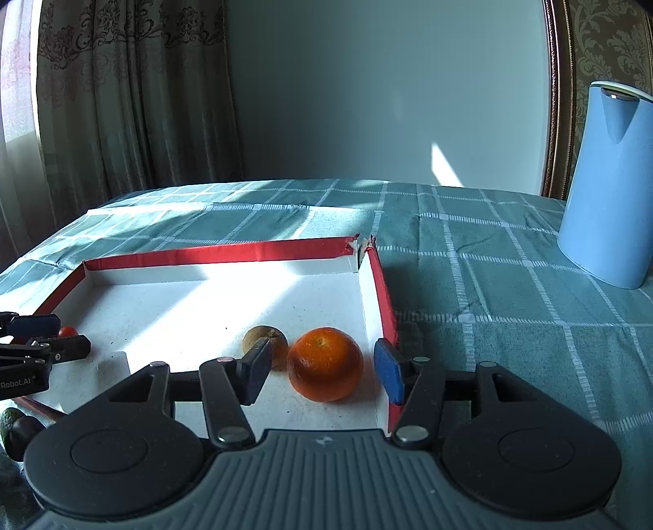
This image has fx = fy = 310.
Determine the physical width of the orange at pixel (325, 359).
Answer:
Something like 4.2 centimetres.
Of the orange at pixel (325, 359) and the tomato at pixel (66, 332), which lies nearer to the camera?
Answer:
The orange, I think.
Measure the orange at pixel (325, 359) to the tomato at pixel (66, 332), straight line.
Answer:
roughly 21.9 centimetres
